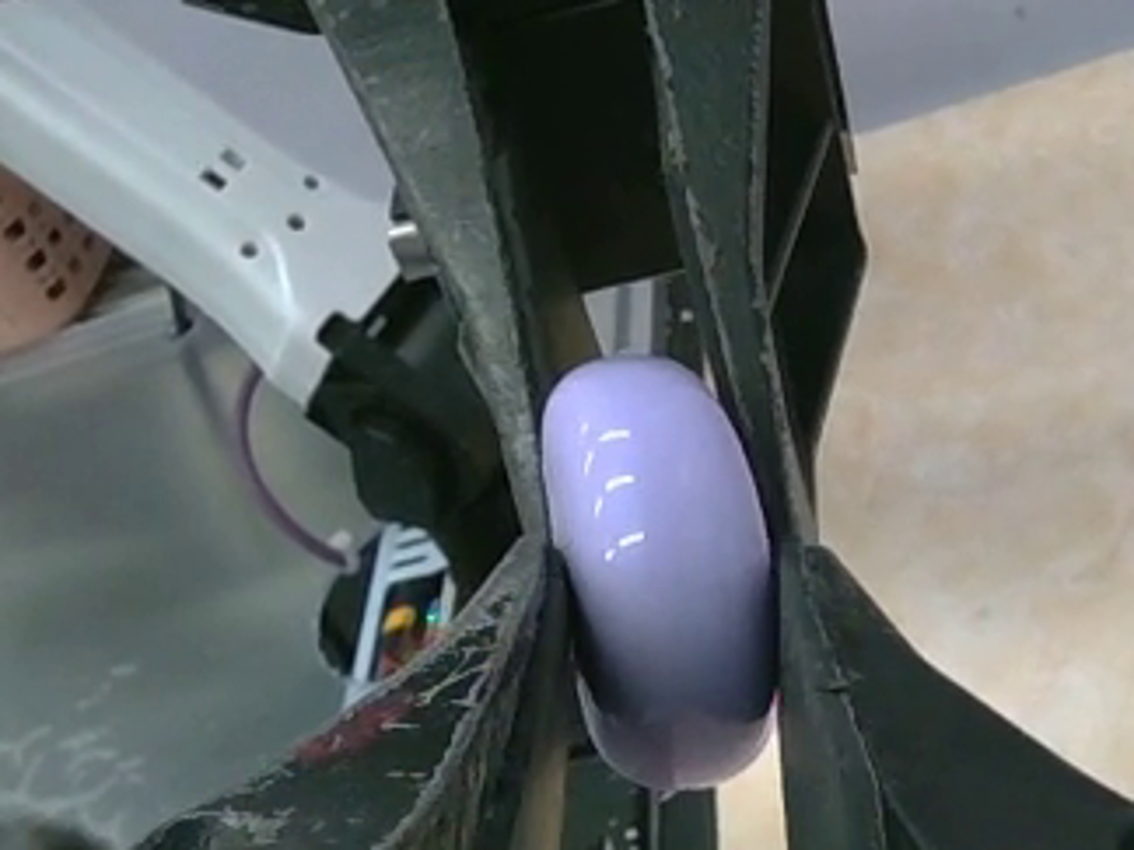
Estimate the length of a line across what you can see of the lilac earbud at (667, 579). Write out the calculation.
Physical size: about 4.6 cm
Endpoints: (630, 359), (703, 786)
Size in pixels = sqrt((703 - 630)^2 + (786 - 359)^2) = 433 px
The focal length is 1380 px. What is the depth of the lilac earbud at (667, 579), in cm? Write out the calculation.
Distance = focal length * physical size / size in pixels = 1380 * 4.6 / 433 = 14.7 cm
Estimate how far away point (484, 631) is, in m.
0.113
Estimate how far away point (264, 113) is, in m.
0.787
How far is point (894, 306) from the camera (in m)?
0.610
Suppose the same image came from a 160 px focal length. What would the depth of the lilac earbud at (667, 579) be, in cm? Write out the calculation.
Distance = focal length * physical size / size in pixels = 160 * 4.6 / 433 = 1.7 cm
